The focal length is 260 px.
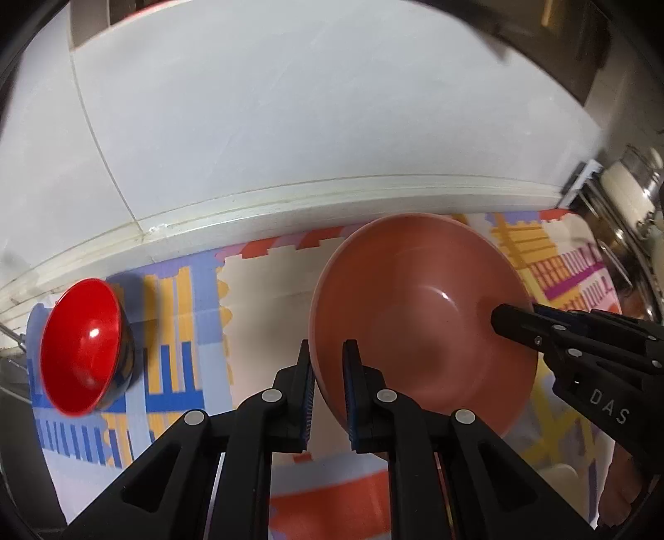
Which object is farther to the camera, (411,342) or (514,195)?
(514,195)

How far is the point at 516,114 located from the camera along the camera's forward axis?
19.3 centimetres

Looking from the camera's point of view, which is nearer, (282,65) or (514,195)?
(282,65)

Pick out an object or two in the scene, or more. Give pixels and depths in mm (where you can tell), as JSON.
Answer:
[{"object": "smaller bowl", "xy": [79, 345]}, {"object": "large terracotta-pink bowl", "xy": [419, 316], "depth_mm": 153}]

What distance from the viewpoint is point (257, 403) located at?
72mm

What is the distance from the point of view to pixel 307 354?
3.95 inches

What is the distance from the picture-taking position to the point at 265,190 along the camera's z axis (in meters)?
0.223

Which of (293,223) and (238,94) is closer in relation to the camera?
(238,94)

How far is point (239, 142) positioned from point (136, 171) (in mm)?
94

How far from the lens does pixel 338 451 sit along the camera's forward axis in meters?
0.166

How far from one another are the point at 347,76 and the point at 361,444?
0.725 ft

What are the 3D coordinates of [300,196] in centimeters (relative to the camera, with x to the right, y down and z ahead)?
(-2.8, -8.4, 23.9)

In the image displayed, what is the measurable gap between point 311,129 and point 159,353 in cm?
23.8

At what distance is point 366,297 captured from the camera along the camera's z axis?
0.144 m

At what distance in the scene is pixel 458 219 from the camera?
29.7 centimetres

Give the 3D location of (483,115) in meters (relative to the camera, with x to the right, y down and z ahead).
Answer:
(0.167, -0.181, 0.194)

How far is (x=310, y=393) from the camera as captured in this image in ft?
0.297

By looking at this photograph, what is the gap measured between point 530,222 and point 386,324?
387 mm
